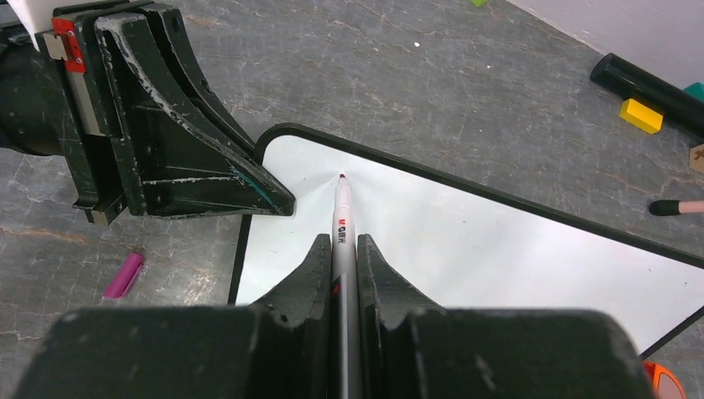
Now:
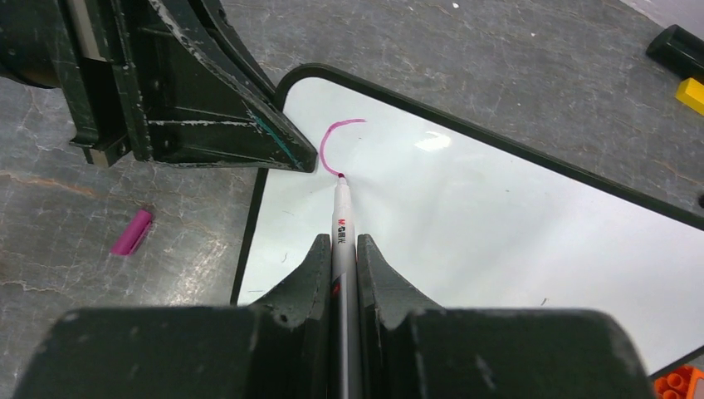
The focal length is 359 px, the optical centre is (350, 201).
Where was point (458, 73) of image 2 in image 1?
[423, 106]
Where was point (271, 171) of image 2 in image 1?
[254, 217]
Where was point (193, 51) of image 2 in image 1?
[180, 123]
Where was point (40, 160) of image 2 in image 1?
[32, 212]
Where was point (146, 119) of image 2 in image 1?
[140, 180]
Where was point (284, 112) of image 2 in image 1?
[263, 165]
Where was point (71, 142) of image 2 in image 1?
[73, 203]
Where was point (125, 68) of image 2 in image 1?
[122, 140]
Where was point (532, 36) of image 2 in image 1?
[488, 68]
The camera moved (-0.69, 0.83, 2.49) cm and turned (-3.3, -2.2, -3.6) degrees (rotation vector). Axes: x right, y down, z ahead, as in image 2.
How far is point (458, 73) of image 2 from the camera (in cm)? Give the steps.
Match in image 1: (423, 106)
Lens distortion: small
Without the rotation = (423, 106) rotated by (3.3, 2.2, 3.6) degrees = (445, 88)
Parallax in y = 88 - 73 = 15 px
Pixels from centre = 88 - 201 = -113 px
Depth = (focal length × move down - pixels from centre × move ahead) / parallax = (359 × 0.83 - (-113) × 2.49) / 15 = (297.97 - (-281.37)) / 15 = 579.34 / 15 = 38.6 cm
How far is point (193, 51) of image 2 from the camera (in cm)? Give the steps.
Match in image 1: (180, 123)
Lens distortion: small
Without the rotation = (180, 123) rotated by (3.3, 2.2, 3.6) degrees = (200, 92)
Parallax in y = 92 - 51 = 41 px
Pixels from centre = 92 - 201 = -109 px
Depth = (focal length × move down - pixels from centre × move ahead) / parallax = (359 × 0.83 - (-109) × 2.49) / 41 = (297.97 - (-271.41)) / 41 = 569.38 / 41 = 13.9 cm
